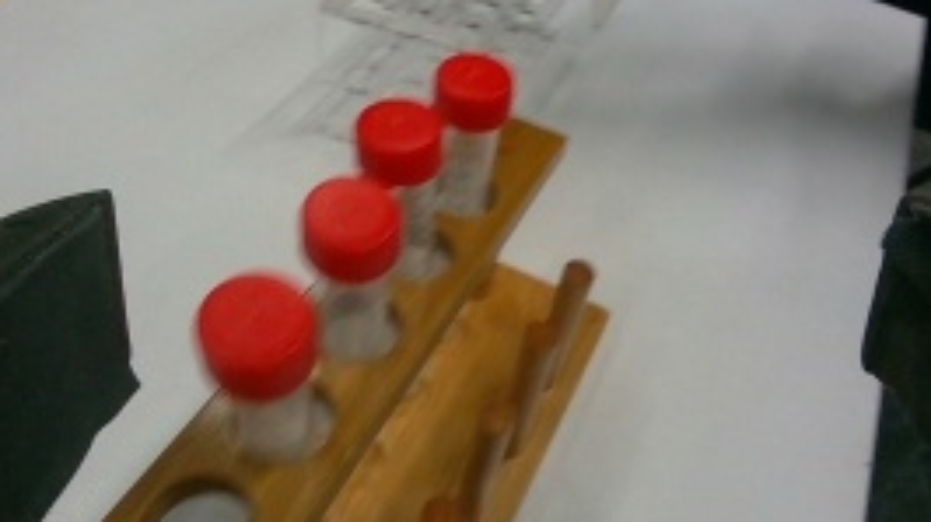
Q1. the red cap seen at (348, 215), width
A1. 0.8 inches, roughly.

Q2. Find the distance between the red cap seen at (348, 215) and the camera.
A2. The depth is 6.0 inches.

